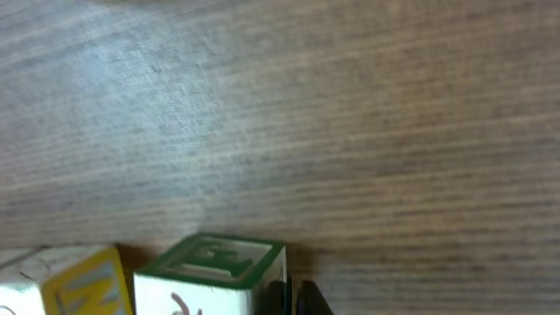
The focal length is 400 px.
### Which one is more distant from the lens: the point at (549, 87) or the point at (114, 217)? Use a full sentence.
Depth comparison of the point at (549, 87) and the point at (114, 217): the farther is the point at (114, 217).

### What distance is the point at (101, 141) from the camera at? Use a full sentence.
Looking through the camera, the point at (101, 141) is about 127 millimeters away.

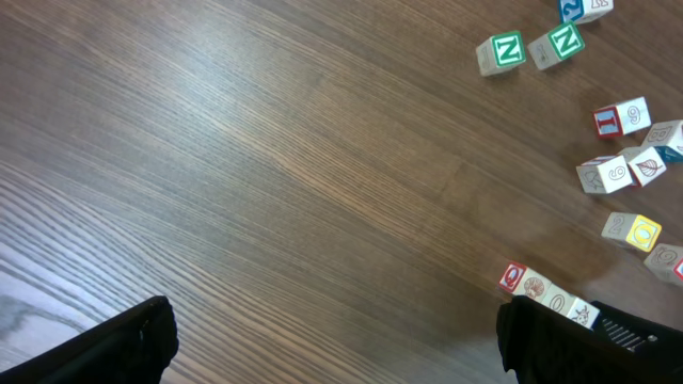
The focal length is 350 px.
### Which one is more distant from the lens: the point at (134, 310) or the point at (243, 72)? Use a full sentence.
Depth comparison of the point at (134, 310) and the point at (243, 72): the farther is the point at (243, 72).

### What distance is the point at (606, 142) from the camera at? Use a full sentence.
Looking through the camera, the point at (606, 142) is about 364 millimeters away.

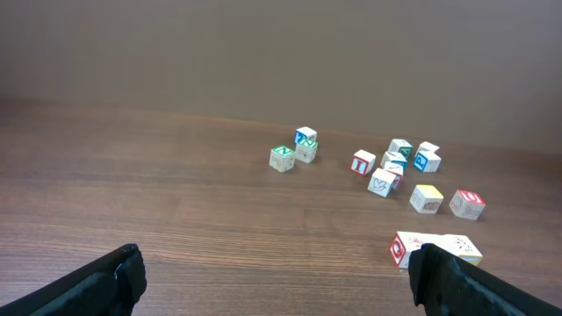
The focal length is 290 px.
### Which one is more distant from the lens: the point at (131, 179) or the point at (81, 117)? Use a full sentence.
Depth comparison of the point at (131, 179) and the point at (81, 117): the farther is the point at (81, 117).

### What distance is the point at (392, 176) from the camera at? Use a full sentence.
Looking through the camera, the point at (392, 176) is about 434 millimeters away.

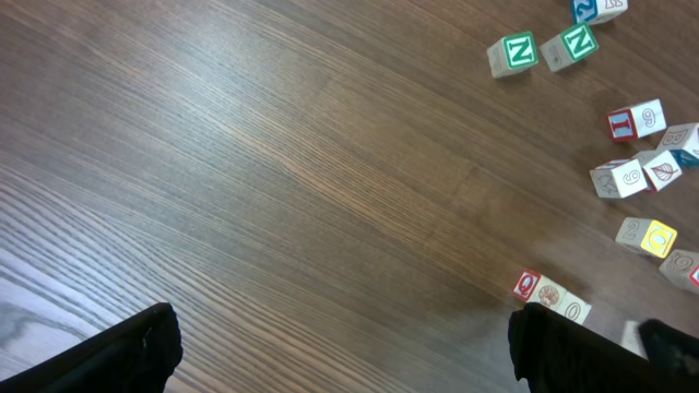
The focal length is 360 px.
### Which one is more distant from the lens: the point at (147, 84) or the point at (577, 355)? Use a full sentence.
Depth comparison of the point at (147, 84) and the point at (577, 355): the farther is the point at (147, 84).

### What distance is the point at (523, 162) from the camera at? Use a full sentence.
Looking through the camera, the point at (523, 162) is about 356 millimeters away.

